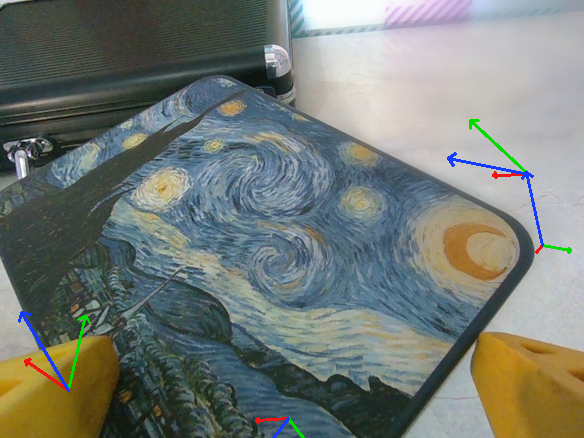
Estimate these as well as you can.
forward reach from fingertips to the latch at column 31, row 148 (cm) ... 18.1
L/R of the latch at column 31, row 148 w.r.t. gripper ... left
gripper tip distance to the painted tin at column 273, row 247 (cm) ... 3.5
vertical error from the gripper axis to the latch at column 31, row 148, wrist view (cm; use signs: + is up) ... +0.7
